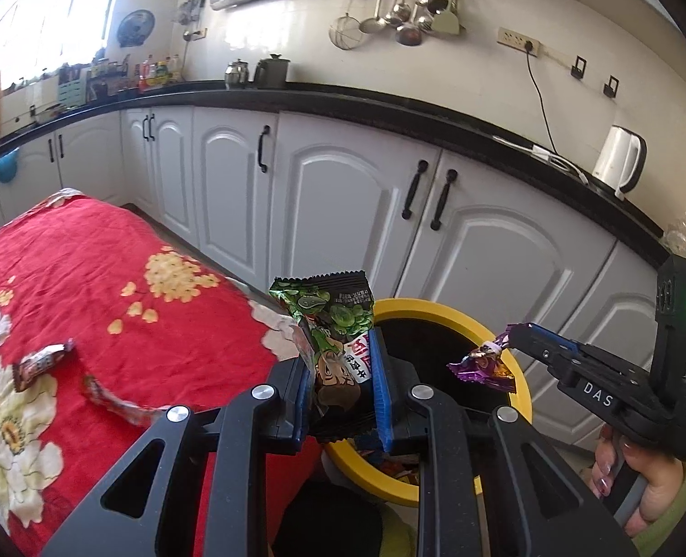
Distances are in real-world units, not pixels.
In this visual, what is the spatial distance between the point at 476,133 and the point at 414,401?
46.1 cm

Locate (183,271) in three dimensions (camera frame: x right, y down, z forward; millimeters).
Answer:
(-160, -7, 249)

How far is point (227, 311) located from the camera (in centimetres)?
23.0

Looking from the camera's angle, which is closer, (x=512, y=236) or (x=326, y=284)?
(x=326, y=284)

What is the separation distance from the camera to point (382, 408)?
76 mm

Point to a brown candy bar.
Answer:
[40, 364]

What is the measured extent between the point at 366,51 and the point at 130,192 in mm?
1448

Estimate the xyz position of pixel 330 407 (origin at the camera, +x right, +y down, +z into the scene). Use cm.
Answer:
(-0.4, 4.7, 9.4)

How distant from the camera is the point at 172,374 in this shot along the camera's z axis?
0.18 meters

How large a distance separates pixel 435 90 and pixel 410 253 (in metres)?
0.71

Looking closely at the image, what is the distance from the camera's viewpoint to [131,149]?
3.359ft

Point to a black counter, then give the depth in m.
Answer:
(431,122), 0.413 m

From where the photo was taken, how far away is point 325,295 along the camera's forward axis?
0.12 m

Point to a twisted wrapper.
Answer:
(113, 401)

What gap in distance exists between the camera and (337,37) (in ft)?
2.70

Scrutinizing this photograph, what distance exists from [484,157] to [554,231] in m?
0.19

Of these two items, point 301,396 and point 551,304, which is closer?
point 301,396

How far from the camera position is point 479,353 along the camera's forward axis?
0.19 meters

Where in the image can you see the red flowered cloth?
(90, 267)

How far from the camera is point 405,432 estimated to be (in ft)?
0.22

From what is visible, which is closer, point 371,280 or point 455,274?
point 455,274

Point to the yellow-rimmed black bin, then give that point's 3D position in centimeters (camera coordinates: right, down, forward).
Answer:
(435, 305), at (13.0, 3.9, 37.8)

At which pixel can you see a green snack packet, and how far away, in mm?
[335,344], 108 mm
